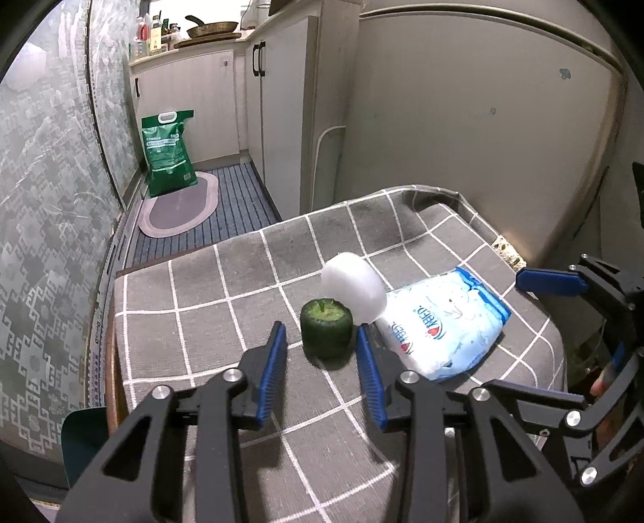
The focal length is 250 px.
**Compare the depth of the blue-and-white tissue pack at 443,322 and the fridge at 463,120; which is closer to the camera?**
the blue-and-white tissue pack

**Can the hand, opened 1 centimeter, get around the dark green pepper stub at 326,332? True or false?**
false

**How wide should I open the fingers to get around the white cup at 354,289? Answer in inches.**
0.9 inches

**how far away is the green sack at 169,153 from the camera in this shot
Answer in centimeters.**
94.7 centimeters

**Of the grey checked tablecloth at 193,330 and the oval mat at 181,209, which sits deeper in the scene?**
the oval mat

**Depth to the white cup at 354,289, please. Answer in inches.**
4.4 inches

